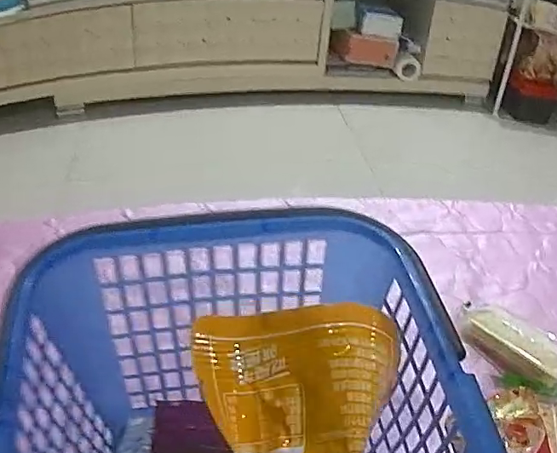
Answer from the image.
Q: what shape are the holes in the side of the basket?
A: small and squarish, in a grid
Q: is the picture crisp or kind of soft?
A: kind of soft and a bit grainy
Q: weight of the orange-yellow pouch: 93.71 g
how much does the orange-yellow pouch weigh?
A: the orange-yellow pouch weighs 93.71 g.
Q: In this picture, how far from the camera is the spot at [458, 75]?
A: 62.8 in
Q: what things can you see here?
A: there's a basket with a pouch and other packages in it, a pink mat with some wrapped items, a tiled floor and a low cabinet.
Q: For this image, determine the depth of the yellow-orange snack pouch @ [301, 385].
A: 4.4 in
